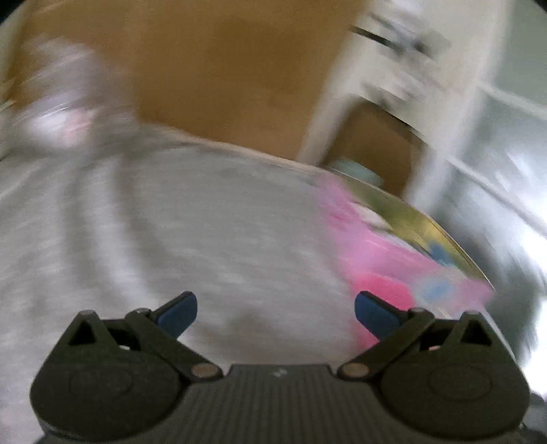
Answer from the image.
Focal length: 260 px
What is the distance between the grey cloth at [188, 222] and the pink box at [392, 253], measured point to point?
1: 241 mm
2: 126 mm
1
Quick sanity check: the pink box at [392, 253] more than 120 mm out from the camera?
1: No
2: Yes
2
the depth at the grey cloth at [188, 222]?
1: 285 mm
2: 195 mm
1
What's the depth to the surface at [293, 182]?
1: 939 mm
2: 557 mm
2
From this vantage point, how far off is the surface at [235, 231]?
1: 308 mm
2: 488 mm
1
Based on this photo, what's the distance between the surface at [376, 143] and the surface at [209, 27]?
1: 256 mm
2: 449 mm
2
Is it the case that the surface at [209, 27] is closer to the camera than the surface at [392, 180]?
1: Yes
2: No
1
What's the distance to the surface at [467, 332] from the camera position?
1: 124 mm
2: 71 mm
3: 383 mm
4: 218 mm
2
